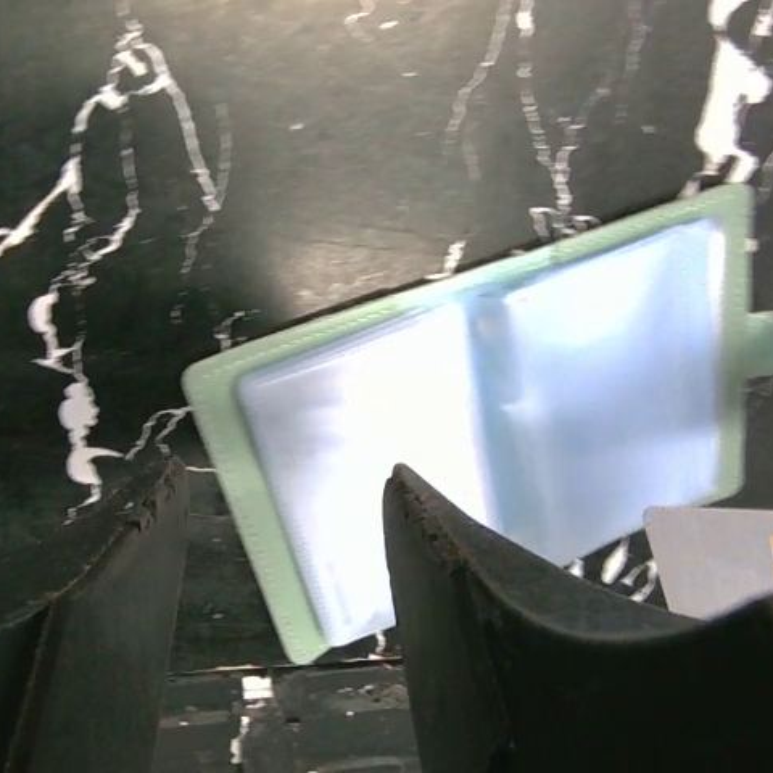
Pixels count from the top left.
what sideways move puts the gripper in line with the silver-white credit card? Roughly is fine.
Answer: Right: 9 cm.
